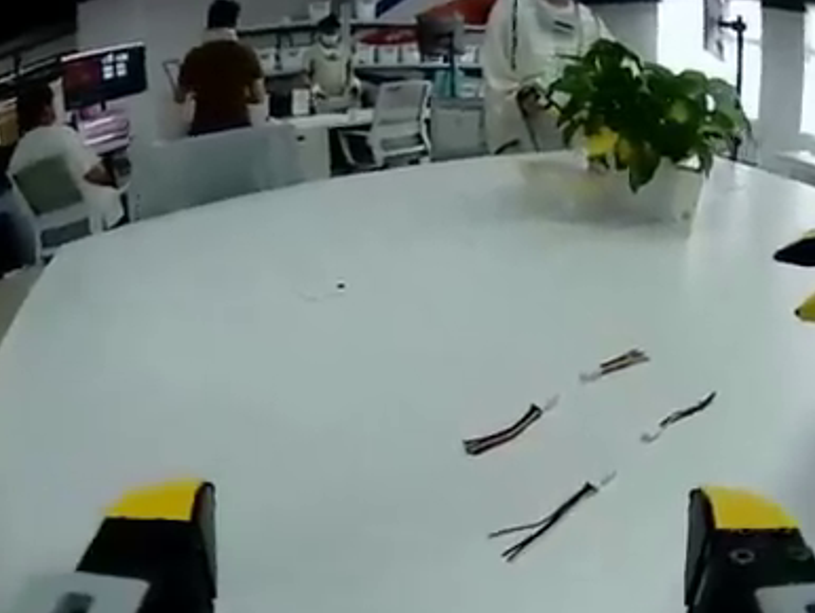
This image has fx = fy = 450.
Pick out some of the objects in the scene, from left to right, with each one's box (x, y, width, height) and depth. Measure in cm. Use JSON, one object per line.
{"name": "white desk", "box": [277, 108, 97, 74], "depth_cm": 271.2}
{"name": "gray office chair", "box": [338, 80, 93, 89], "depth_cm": 286.2}
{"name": "green potted plant", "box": [549, 40, 201, 182], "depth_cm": 67.2}

